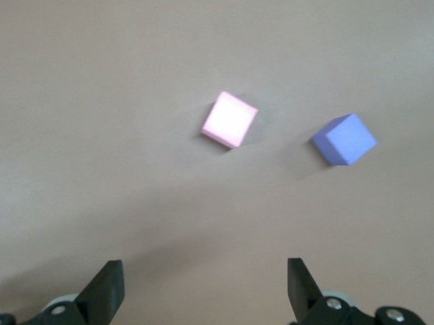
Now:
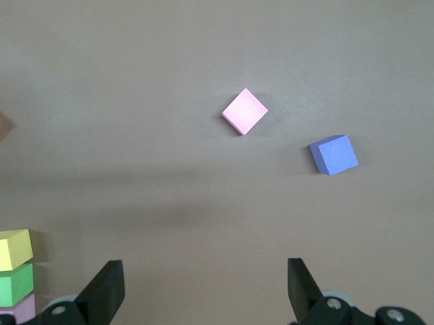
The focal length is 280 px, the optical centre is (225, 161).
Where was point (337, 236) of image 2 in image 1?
[373, 231]
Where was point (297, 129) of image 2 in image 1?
[292, 124]
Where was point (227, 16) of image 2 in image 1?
[175, 17]
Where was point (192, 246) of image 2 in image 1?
[212, 300]
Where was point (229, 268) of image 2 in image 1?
[264, 311]
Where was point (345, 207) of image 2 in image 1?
[371, 196]
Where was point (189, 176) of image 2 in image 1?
[183, 217]
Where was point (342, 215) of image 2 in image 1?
[370, 205]
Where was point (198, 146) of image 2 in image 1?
[184, 177]
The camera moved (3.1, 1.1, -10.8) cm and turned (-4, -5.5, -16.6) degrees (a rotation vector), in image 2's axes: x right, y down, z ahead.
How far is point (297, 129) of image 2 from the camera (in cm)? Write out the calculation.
Same point in image 1: (292, 124)
Lens distortion: small
Without the rotation = (292, 124) rotated by (4, 5.5, 16.6) degrees = (333, 128)
Disparity in x = 333 - 297 = 36 px
Pixels from centre = 333 - 225 = 108 px
Depth = (focal length * move right - pixels from centre * move ahead) / disparity = (280 * 3.1 - 108 * (-10.8)) / 36 = (868 - (-1166.4)) / 36 = 2034.4 / 36 = 56.5 cm
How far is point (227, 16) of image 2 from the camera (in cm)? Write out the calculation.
Same point in image 1: (175, 17)
Lens distortion: small
Without the rotation = (175, 17) rotated by (4, 5.5, 16.6) degrees = (248, -12)
Disparity in y = -12 - 16 = -28 px
Pixels from centre = -12 - 161 = -173 px
Depth = (focal length * move down - pixels from centre * move ahead) / disparity = (280 * 1.1 - (-173) * (-10.8)) / (-28) = (308 - 1868.4) / (-28) = -1560.4 / (-28) = 55.7 cm
